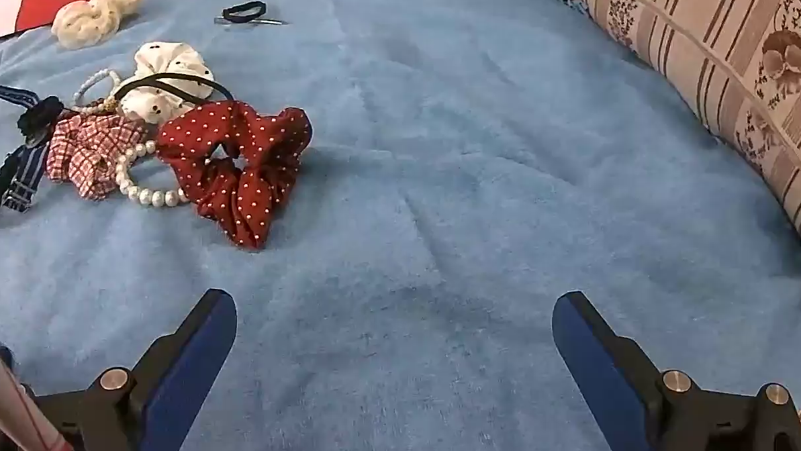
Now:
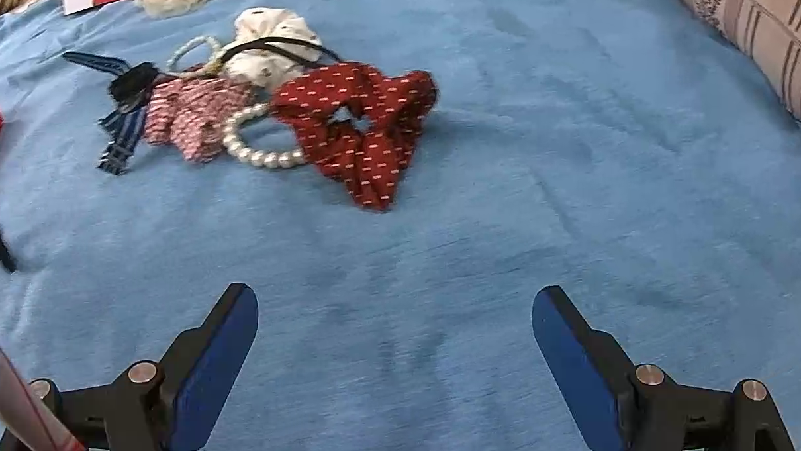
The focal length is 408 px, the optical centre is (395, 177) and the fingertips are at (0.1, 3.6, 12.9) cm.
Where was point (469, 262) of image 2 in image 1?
[339, 302]
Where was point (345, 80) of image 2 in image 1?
[220, 119]
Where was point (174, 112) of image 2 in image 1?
[71, 149]
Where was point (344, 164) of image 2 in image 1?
[219, 204]
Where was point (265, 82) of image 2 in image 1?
[156, 119]
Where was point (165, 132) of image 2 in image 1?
[62, 169]
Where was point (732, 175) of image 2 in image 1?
[635, 199]
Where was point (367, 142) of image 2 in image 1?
[241, 181]
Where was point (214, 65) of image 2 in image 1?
[111, 101]
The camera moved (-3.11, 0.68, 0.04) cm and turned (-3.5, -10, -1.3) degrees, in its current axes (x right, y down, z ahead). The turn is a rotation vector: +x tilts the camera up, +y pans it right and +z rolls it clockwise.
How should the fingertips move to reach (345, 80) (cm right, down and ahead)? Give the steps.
Same point in image 1: (220, 119)
Lens distortion: too large to triangulate
Depth by eye ~ 22.0 cm
Right of the camera ~ -2.7 cm
Down from the camera ~ -5.4 cm
From the fingertips = (right, down, depth) - fingertips = (-2.7, -5.4, 22.0) - (0.1, 3.6, 12.9) = (-2.8, -9.0, 9.1) cm
Is that point where the fingertips would close? no
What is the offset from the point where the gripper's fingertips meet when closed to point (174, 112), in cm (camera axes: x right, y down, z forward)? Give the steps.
Same point in image 1: (71, 149)
Lens distortion: too large to triangulate
Depth by eye ~ 25.3 cm
Right of the camera ~ -15.5 cm
Down from the camera ~ -4.6 cm
From the fingertips = (right, down, depth) - fingertips = (-15.5, -4.6, 25.3) - (0.1, 3.6, 12.9) = (-15.6, -8.2, 12.4) cm
Is that point where the fingertips would close? no
